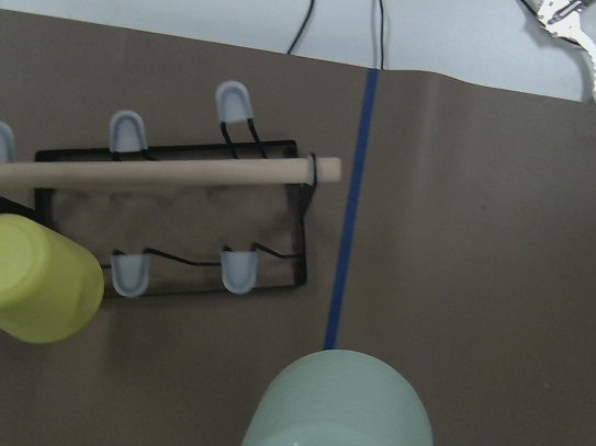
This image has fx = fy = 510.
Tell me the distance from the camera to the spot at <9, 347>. It's 43.1 centimetres away.
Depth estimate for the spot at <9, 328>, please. Somewhere near 29.0 centimetres.
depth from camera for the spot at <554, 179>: The spot at <554, 179> sits about 50.7 centimetres away.
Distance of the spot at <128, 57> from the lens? 46.5 centimetres.
